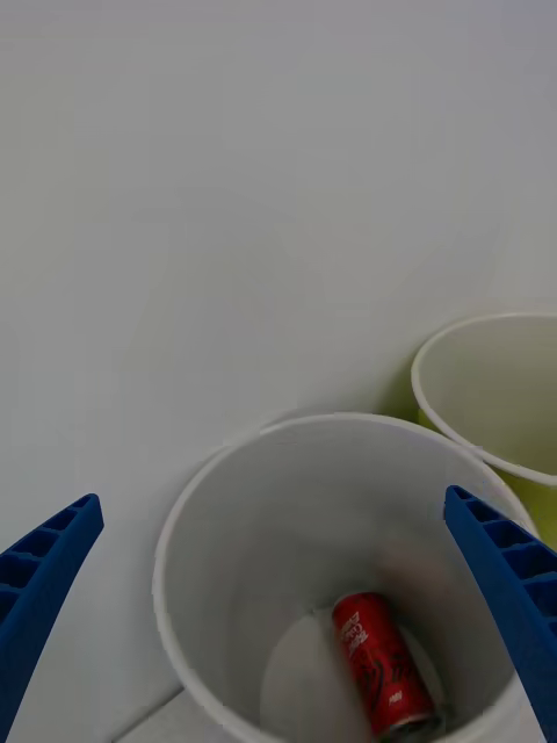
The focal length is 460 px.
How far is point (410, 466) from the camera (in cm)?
32.0
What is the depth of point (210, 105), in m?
0.228
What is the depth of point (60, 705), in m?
0.324
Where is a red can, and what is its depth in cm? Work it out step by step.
Location: (380, 664)
Endpoints: (352, 679), (411, 654)
Size in pixels = sqrt((411 - 352)^2 + (679 - 654)^2) = 64 px
Real size: about 4.9 cm
Distance from the camera = focal length * real size / size in pixels = 460 * 4.9 / 64 = 35.2 cm
